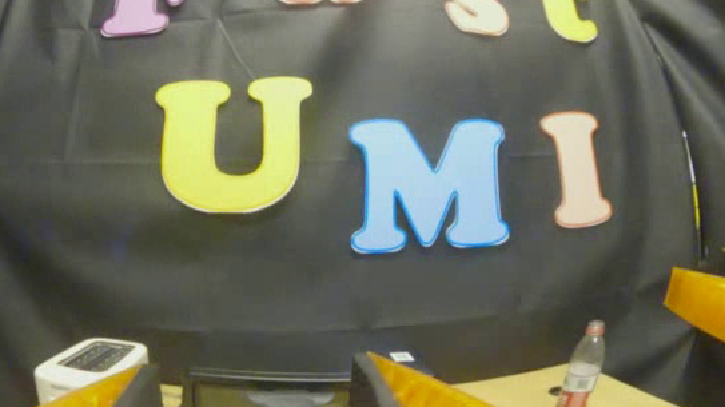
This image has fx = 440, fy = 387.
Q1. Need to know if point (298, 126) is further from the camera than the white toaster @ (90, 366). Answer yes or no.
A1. yes

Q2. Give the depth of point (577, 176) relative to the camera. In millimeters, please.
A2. 1049 mm

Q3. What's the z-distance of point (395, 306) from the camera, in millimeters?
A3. 930 mm

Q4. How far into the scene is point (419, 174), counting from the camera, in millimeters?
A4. 972 mm

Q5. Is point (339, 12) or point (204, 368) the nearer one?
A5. point (204, 368)

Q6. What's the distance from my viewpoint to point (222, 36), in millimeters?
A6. 975 mm

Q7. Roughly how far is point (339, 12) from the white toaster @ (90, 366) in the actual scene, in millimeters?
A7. 1073 mm

